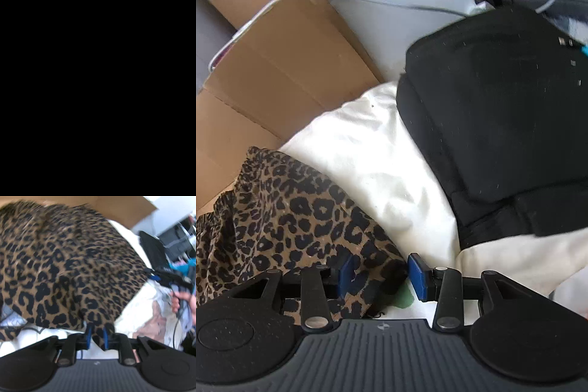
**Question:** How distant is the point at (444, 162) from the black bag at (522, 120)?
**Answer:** approximately 73 mm

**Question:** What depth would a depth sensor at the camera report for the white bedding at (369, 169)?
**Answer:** approximately 236 mm

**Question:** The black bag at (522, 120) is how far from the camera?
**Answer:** approximately 143 mm

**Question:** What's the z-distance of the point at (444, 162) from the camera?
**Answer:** approximately 178 mm

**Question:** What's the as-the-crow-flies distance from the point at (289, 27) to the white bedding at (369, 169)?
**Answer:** approximately 226 mm

